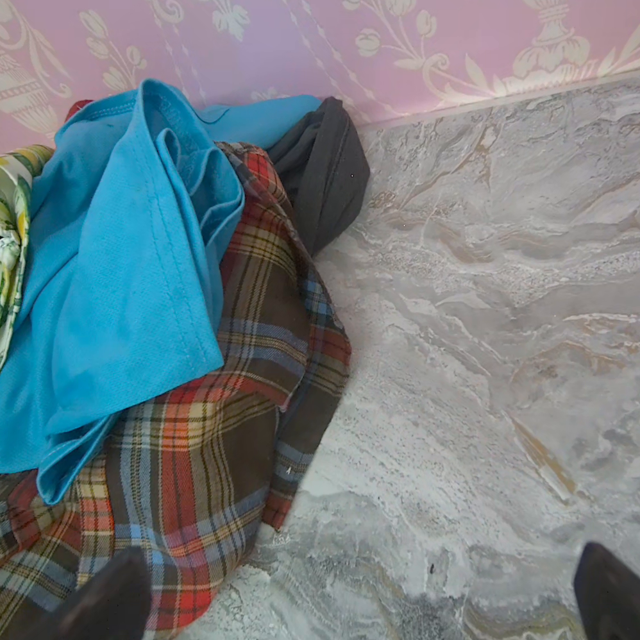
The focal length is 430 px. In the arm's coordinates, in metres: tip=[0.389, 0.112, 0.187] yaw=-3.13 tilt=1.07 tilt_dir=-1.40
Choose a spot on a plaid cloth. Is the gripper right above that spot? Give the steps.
Plaid cloth: pixel (199, 467)
Going straight down, the gripper lands at: (445, 600)
Offset right in the image: about -0.120 m
Offset up in the image: about 0.059 m
Image right, in the arm's axes = (cos(yaw), sin(yaw)) = (cos(-3.13), sin(-3.13)) = (-1.000, -0.012)
Image up, in the arm's axes = (-sin(yaw), cos(yaw)) = (0.012, -1.000)
Move = offset right * image right + offset up * image up = -0.120 * (-1.000, -0.012) + 0.059 * (0.012, -1.000) = (0.121, -0.058) m
New position = tip + move = (0.389, 0.112) + (0.121, -0.058) = (0.510, 0.054) m
Distance to move = sqrt(0.121^2 + (-0.058)^2) = 0.134 m
Lined up (within 0.02 m)? 0.134 >= 0.02, so no
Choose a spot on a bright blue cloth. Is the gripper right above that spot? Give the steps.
Bright blue cloth: pixel (134, 194)
Going straight down, the gripper lands at: (445, 600)
Offset right in the image: about -0.122 m
Offset up in the image: about 0.168 m
Image right, in the arm's axes = (cos(yaw), sin(yaw)) = (cos(-3.13), sin(-3.13)) = (-1.000, -0.012)
Image up, in the arm's axes = (-sin(yaw), cos(yaw)) = (0.012, -1.000)
Move = offset right * image right + offset up * image up = -0.122 * (-1.000, -0.012) + 0.168 * (0.012, -1.000) = (0.124, -0.167) m
New position = tip + move = (0.389, 0.112) + (0.124, -0.167) = (0.513, -0.055) m
Distance to move = sqrt(0.124^2 + (-0.167)^2) = 0.208 m
Lined up (within 0.02 m)? 0.208 >= 0.02, so no
